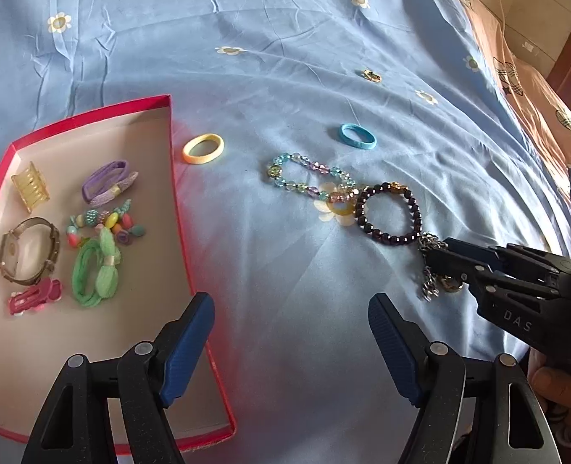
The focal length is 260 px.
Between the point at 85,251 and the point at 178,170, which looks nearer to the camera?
the point at 85,251

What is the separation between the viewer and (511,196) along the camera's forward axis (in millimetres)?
254

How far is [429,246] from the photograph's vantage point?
18.9cm

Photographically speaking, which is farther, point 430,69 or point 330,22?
point 430,69

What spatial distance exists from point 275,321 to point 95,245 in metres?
0.126

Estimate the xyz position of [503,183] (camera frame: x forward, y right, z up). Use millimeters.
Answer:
(268, 311, 69)

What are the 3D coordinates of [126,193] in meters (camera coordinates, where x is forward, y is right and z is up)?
(0.178, -0.127, 0.030)

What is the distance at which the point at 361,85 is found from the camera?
0.300 meters

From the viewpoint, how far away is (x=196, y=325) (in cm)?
9.1

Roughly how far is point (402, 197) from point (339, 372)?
0.163m

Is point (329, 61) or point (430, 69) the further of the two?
point (430, 69)

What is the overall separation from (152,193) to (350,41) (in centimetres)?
46.0

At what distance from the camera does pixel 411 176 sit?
234 mm

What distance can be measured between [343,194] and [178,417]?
20.3cm

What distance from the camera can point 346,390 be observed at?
0.406 ft

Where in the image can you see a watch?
(27, 249)

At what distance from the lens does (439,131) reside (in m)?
0.289

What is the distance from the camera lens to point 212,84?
0.832ft
